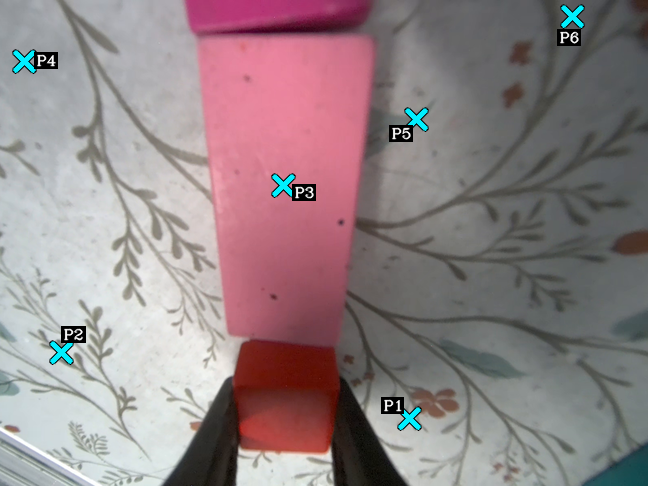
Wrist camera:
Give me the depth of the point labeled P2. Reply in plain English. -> 0.092 m, roughly.
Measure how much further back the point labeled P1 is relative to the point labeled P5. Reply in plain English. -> Looks like 0.043 m.
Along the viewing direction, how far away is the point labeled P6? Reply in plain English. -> 0.053 m or so.
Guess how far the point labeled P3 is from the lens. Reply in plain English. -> Its depth is about 0.050 m.
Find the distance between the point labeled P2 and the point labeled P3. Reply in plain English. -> Looks like 0.113 m.
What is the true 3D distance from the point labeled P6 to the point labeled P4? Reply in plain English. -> My estimate is 0.110 m.
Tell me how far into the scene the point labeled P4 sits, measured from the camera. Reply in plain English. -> Close to 0.052 m.
